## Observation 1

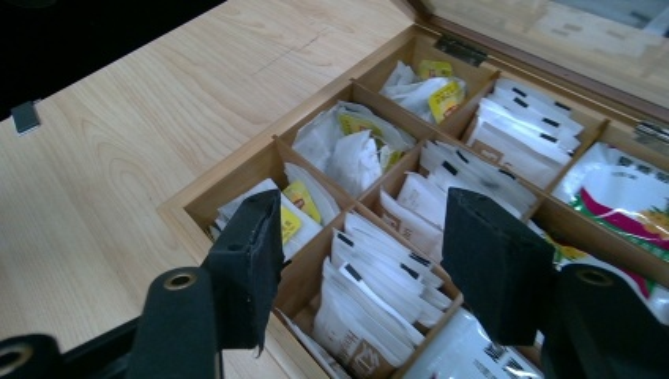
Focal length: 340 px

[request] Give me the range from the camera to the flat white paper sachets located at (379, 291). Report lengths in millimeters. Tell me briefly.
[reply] 159 millimetres, roughly.
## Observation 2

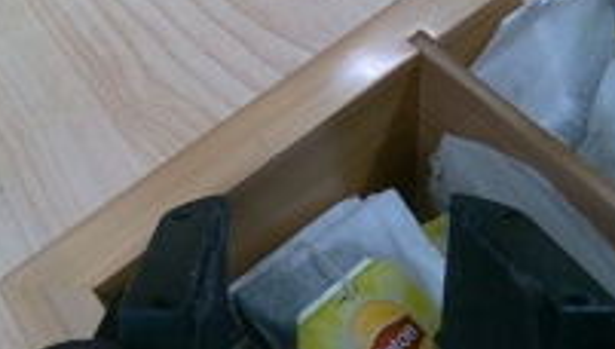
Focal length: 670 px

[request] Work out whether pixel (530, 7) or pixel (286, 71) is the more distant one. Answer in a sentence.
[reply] I'd go with pixel (286, 71).
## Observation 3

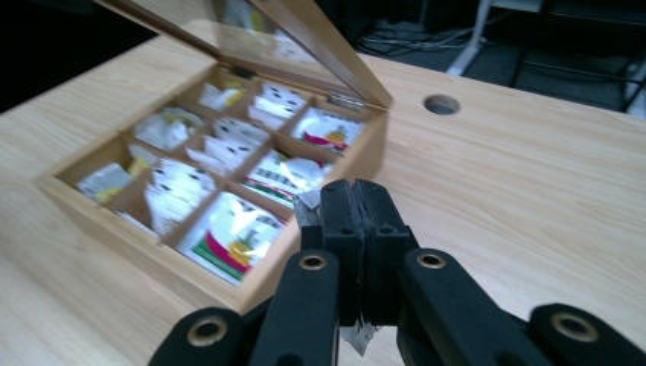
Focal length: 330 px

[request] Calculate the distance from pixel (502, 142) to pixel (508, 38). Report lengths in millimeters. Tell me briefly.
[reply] About 1958 millimetres, straight-line.
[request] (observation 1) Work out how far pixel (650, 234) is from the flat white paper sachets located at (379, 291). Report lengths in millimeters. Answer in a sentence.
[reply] It's about 137 millimetres.
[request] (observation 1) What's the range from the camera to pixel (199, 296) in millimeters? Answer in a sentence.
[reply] I'd say 61 millimetres.
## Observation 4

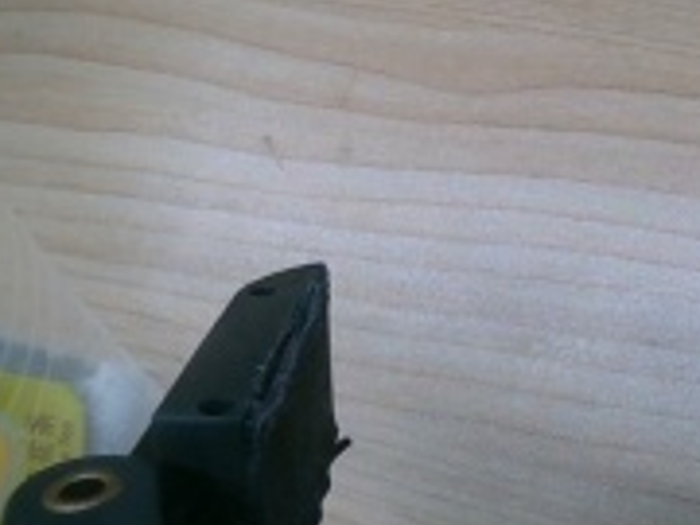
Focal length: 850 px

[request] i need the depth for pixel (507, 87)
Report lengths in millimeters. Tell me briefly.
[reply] 166 millimetres from the camera.
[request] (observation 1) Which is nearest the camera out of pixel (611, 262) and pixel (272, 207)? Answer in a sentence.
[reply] It looks like pixel (272, 207) is nearer.
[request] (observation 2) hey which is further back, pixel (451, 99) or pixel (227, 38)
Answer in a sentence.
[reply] The farther one is pixel (227, 38).
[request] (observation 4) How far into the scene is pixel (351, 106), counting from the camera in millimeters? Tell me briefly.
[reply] Roughly 173 millimetres.
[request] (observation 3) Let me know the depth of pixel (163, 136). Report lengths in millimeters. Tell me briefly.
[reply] About 350 millimetres.
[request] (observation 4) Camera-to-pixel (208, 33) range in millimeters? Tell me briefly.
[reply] Roughly 194 millimetres from the viewpoint.
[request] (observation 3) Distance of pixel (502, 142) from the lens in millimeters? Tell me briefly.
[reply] 399 millimetres, roughly.
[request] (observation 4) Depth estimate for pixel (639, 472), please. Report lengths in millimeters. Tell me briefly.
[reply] 123 millimetres from the camera.
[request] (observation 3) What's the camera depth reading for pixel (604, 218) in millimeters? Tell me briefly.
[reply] 319 millimetres or so.
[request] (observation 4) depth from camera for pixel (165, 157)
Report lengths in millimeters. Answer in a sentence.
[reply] It's 178 millimetres away.
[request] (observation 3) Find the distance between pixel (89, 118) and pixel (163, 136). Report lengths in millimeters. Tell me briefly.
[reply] Best guess: 202 millimetres.
